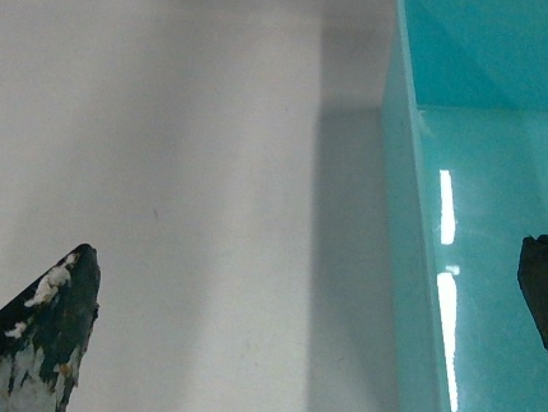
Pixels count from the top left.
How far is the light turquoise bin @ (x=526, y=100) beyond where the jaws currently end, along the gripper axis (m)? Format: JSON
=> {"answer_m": 0.234}
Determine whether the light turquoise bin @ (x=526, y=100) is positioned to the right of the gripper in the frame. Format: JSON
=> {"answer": true}
